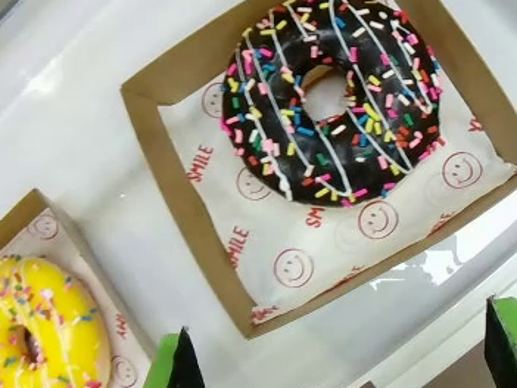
Q: With the gripper opened to 7 cm, will the brown card box at (x=190, y=64) fit between the fingers?
A: no
Q: Give me the depth of the brown card box at (x=190, y=64). I need it in cm.
A: 24.2
Q: What's the depth of the sprinkled chocolate donut at (x=343, y=160) in this frame? I need it in cm.
A: 21.0
